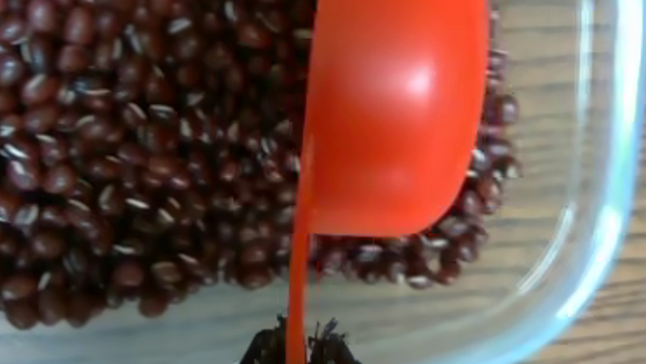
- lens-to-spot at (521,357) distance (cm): 22.4
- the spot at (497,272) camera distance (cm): 21.2
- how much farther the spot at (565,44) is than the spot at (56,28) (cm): 8.7
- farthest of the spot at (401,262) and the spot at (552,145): spot at (552,145)
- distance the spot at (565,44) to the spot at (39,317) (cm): 18.2
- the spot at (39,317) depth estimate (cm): 12.3
